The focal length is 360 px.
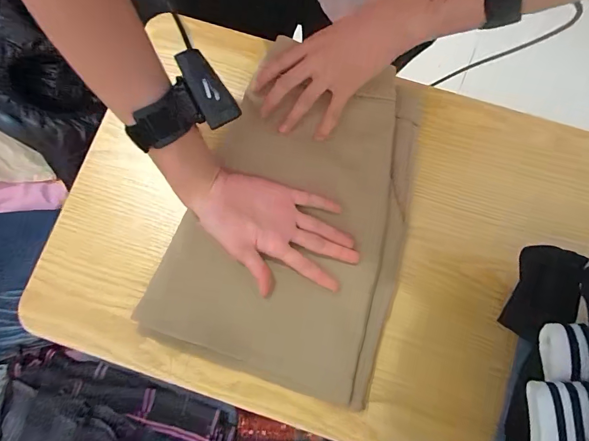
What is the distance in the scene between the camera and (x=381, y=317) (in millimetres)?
364

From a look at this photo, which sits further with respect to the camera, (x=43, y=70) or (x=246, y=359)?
(x=43, y=70)

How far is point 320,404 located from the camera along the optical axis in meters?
0.355

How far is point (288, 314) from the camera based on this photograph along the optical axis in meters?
0.362

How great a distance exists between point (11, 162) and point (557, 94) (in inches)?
67.44

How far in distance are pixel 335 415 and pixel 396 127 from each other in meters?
0.305

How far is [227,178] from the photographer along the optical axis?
362mm

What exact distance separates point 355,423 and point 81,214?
36.6 centimetres

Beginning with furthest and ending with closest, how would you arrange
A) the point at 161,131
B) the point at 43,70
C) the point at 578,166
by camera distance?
the point at 43,70, the point at 578,166, the point at 161,131

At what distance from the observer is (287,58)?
376 mm

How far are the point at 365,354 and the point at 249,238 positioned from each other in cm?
16.1

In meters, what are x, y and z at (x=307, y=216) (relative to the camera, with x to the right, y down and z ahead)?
(0.013, -0.004, 0.365)

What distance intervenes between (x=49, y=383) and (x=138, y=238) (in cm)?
42.7

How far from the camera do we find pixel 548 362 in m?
0.237

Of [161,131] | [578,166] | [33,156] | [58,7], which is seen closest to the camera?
[58,7]

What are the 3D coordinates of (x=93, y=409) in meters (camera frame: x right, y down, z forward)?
(-0.328, 0.310, 0.588)

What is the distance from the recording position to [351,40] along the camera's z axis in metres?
0.350

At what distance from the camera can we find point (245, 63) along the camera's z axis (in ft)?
1.532

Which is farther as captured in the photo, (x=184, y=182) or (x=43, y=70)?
(x=43, y=70)

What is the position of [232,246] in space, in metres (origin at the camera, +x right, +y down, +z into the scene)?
(-0.060, 0.025, 0.349)

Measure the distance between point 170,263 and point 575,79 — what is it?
161.8 centimetres

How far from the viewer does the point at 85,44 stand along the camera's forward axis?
27.0 centimetres

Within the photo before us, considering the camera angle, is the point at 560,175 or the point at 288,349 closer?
the point at 288,349
